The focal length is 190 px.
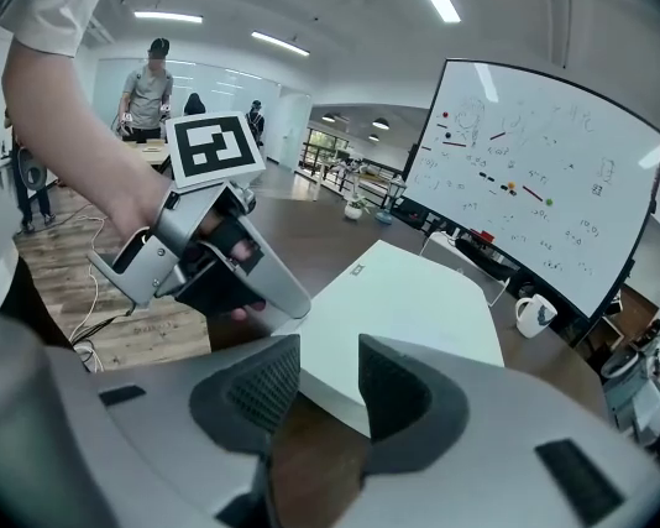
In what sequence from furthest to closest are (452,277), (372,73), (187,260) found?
(372,73) > (452,277) > (187,260)

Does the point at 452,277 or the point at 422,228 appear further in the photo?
the point at 422,228

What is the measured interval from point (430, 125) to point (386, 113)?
3880 mm

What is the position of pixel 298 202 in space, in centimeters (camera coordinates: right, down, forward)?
(-11.5, -22.4, 64.7)

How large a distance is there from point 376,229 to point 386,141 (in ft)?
14.21

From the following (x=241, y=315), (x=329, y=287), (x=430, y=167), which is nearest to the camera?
(x=241, y=315)

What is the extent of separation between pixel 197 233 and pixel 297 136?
5.99 m

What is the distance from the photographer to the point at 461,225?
810 mm

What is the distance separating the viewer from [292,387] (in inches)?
3.67

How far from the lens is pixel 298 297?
160mm

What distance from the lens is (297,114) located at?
4.41 m

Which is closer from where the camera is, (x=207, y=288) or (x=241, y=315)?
(x=207, y=288)

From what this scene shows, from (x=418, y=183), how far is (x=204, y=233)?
110.7 cm

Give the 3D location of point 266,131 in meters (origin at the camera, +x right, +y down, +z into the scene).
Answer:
(-1.763, -3.601, 4.230)

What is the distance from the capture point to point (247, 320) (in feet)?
0.70

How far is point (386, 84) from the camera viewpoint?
2638 mm

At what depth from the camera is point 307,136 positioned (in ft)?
15.75

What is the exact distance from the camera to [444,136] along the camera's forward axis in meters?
0.76

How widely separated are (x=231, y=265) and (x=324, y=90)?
238.16 inches

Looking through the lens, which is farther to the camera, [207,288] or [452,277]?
[452,277]

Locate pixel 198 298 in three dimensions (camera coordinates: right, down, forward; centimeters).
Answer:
(-12.6, 3.5, 15.7)

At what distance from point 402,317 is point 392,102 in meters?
4.13

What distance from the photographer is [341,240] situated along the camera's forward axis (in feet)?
1.57
